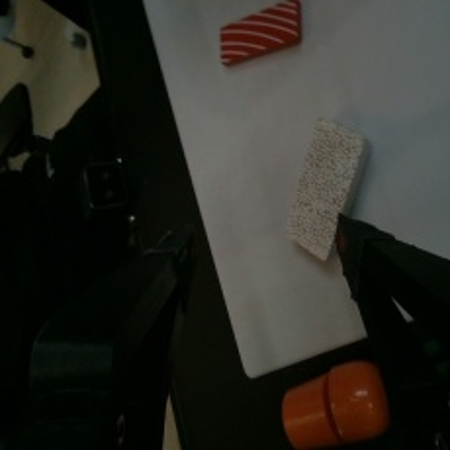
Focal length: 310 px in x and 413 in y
Please tell me the depth of the white speckled rice block as seen from the camera. Answer in centimetres. Number only. 22.2
how wide would u say the white speckled rice block is
Answer in centimetres. Number only. 3.9
